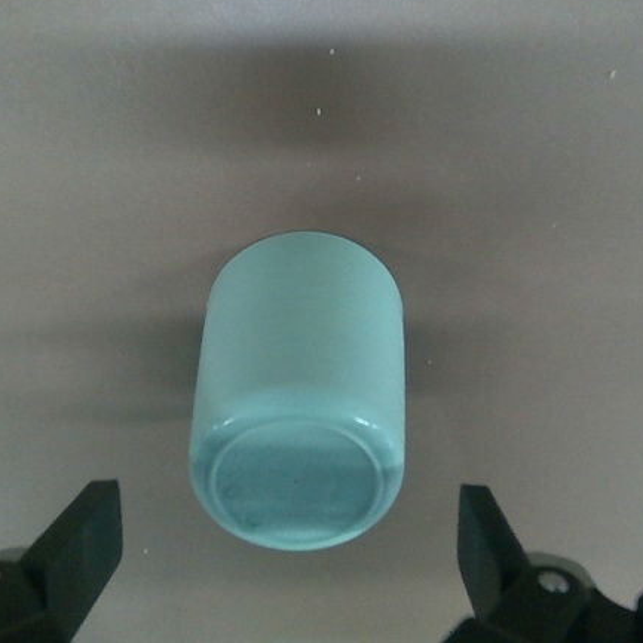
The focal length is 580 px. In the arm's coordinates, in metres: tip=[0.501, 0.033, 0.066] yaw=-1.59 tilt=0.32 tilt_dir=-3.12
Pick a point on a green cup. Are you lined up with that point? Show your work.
Green cup: pixel (300, 410)
Spot straight below the gripper: (295, 498)
Offset right in the image ≈ 0.003 m
Offset up in the image ≈ 0.040 m
Image right, in the arm's axes = (cos(yaw), sin(yaw)) = (cos(-1.59), sin(-1.59)) = (-0.019, -1.000)
Image up, in the arm's axes = (-sin(yaw), cos(yaw)) = (1.000, -0.019)
Move = offset right × image right + offset up × image up = 0.003 × (-0.019, -1.000) + 0.040 × (1.000, -0.019) = (0.040, -0.004) m
Target = tip + move = (0.501, 0.033) + (0.040, -0.004) = (0.541, 0.029) m
Length of the move = √(0.040² + (-0.004)²) = 0.040 m
Lined up (within 0.02 m)? 0.040 ≥ 0.02, so no
